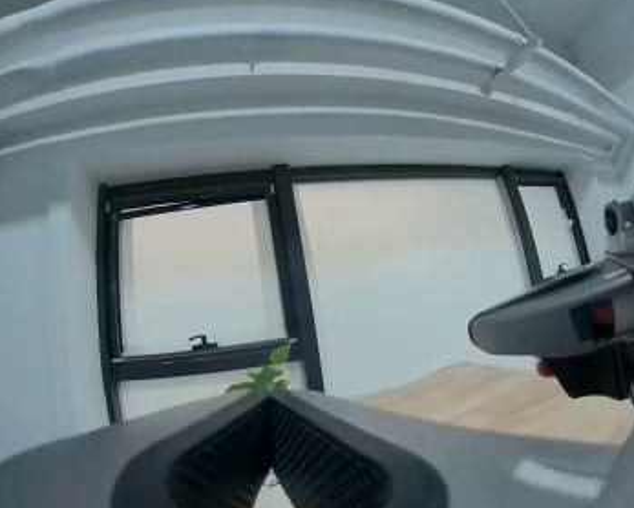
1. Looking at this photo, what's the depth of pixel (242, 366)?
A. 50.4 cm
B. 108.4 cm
B
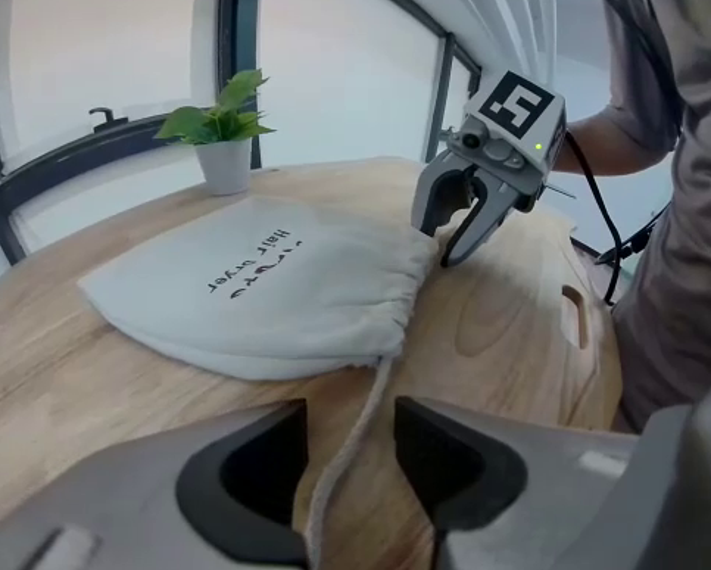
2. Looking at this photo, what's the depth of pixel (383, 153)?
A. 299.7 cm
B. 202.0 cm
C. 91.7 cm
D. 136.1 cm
D
